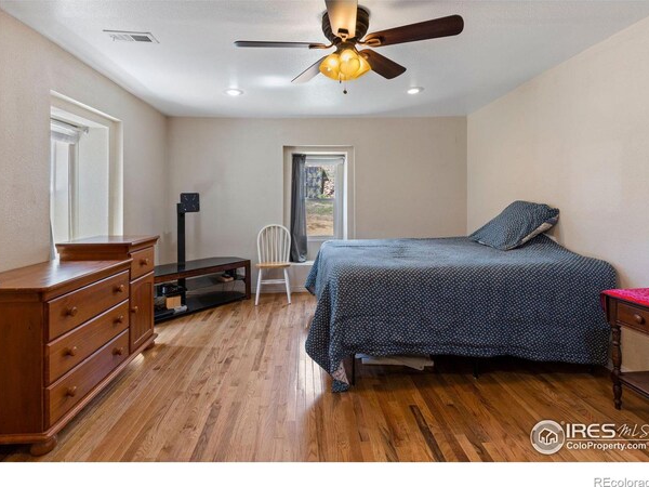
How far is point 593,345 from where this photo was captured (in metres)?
2.23

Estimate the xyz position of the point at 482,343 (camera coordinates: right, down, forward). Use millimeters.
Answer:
(966, 611, 2165)

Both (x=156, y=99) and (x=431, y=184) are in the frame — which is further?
(x=431, y=184)

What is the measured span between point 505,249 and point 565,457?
1.64m

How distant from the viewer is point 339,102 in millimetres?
3839

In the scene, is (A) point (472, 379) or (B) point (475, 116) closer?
(A) point (472, 379)

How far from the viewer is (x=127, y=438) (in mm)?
1654

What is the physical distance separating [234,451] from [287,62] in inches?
103

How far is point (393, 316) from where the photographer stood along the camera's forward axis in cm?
213

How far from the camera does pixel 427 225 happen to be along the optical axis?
15.3 feet

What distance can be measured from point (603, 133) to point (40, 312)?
11.3 ft

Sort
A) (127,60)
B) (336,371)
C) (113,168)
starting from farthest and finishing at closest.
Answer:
1. (113,168)
2. (127,60)
3. (336,371)

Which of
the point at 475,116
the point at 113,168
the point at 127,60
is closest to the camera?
the point at 127,60

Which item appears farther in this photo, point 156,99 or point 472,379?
point 156,99

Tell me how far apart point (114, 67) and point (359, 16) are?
2.09m

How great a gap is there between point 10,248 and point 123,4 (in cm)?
155

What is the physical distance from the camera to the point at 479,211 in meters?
4.26

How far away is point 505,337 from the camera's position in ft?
7.13

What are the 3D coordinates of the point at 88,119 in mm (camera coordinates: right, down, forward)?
(-1980, -1037, 2894)

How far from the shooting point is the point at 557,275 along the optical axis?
7.21 ft

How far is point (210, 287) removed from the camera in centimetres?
457

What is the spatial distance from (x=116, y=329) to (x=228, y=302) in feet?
6.38

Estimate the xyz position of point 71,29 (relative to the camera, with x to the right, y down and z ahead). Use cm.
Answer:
(-161, -136, 220)
